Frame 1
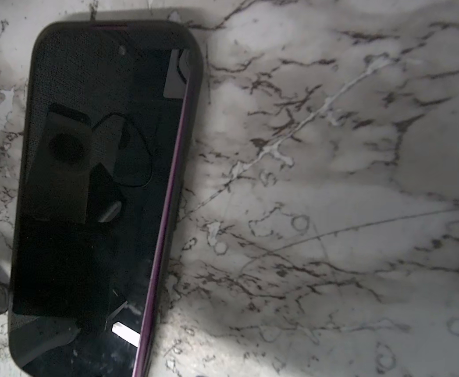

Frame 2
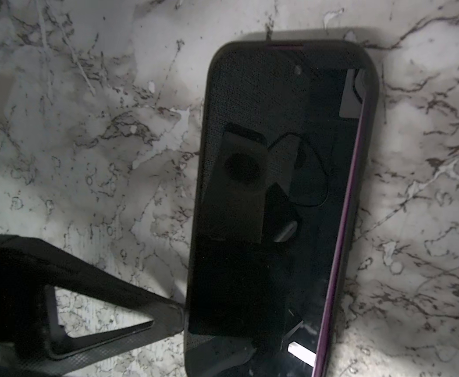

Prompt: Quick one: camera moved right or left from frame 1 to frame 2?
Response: left

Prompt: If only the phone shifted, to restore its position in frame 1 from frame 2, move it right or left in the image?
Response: left

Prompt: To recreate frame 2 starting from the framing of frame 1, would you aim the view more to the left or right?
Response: left

